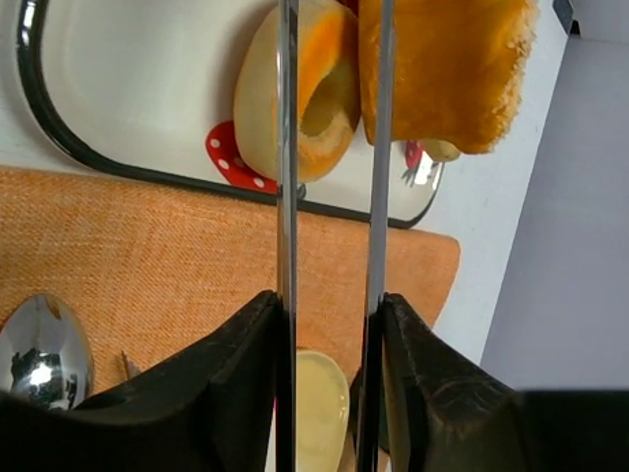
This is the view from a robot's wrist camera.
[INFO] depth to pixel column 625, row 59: 29.7 inches
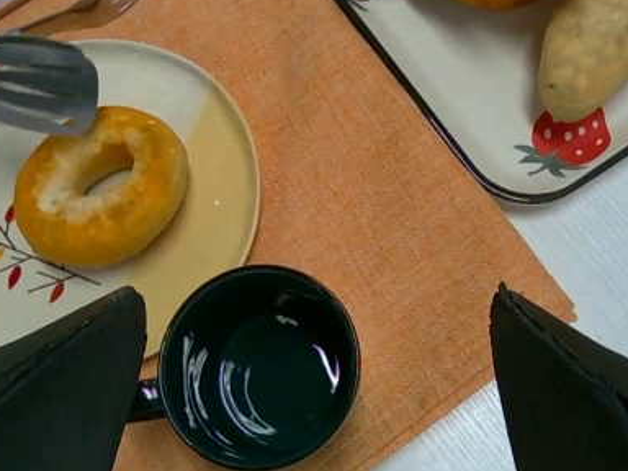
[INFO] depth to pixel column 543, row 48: 14.7 inches
